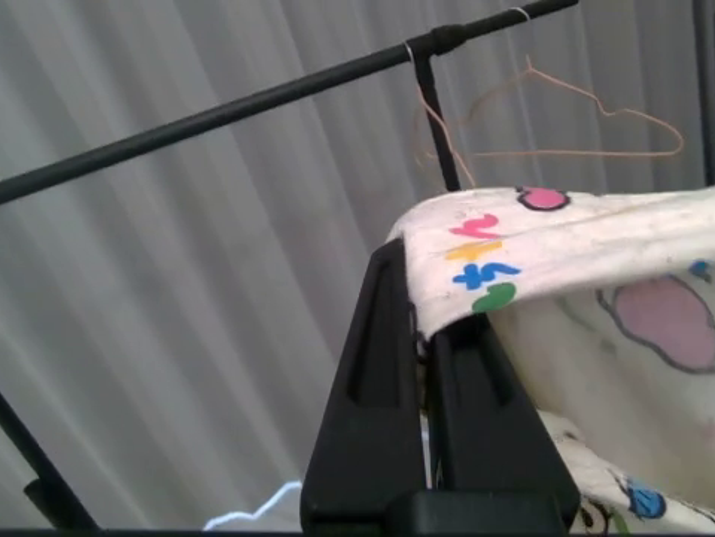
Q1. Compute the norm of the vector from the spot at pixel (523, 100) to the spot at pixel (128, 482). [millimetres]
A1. 1586 millimetres

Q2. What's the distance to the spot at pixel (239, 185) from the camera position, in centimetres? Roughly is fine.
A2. 126 centimetres

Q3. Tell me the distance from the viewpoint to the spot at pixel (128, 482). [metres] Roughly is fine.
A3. 1.37 metres

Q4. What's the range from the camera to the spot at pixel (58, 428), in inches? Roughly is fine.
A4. 51 inches

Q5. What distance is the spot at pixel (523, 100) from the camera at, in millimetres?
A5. 1414 millimetres

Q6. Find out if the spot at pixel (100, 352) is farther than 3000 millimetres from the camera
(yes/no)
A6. no

